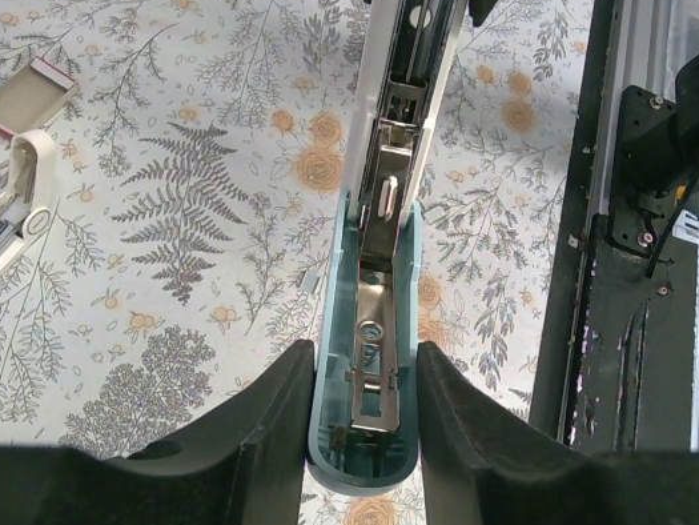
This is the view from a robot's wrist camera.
Q1. What's the depth of the spot at (513, 311) in this frame in centimeters?
A1. 45.7

Q2. I'm wondering how far the spot at (64, 195) is from the spot at (257, 323). [centimeters]
A2. 17.8

Q3. Is the spot at (378, 127) in front of the spot at (514, 324), as seen from the camera?
A3. yes

Q4. Camera-to-spot at (622, 435) range in centimeters?
A4. 43.8

